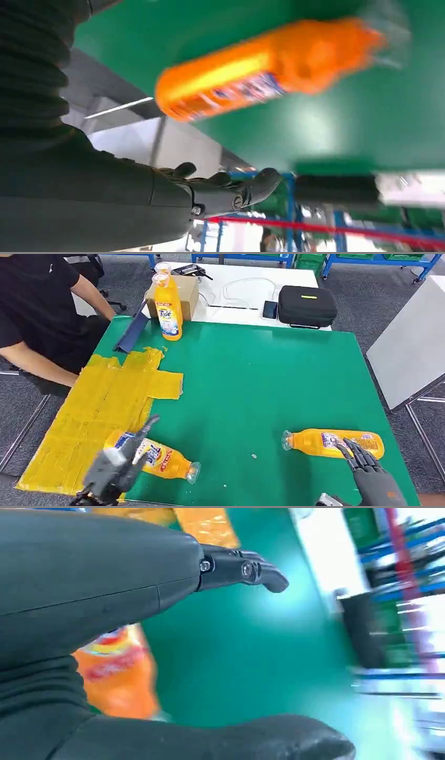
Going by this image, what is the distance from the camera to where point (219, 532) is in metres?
0.418

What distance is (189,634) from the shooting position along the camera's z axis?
1.154ft
